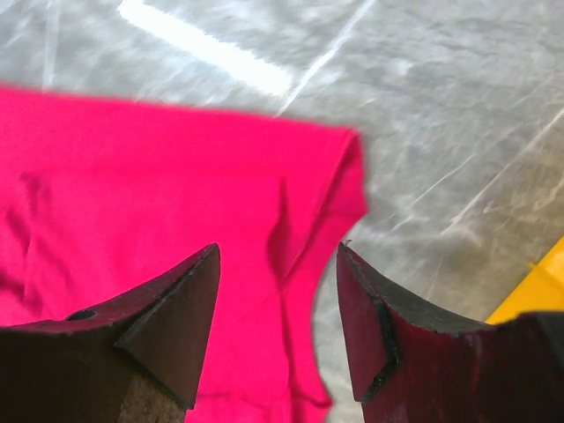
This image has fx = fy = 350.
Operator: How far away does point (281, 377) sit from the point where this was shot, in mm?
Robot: Depth: 246 millimetres.
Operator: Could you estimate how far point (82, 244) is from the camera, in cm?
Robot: The depth is 24.0 centimetres.
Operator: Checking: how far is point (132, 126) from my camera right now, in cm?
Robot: Its depth is about 21.4 centimetres.
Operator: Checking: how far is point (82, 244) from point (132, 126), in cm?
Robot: Around 9.3 centimetres, point to point.
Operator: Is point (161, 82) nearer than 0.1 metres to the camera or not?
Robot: no
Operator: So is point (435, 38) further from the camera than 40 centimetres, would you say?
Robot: no
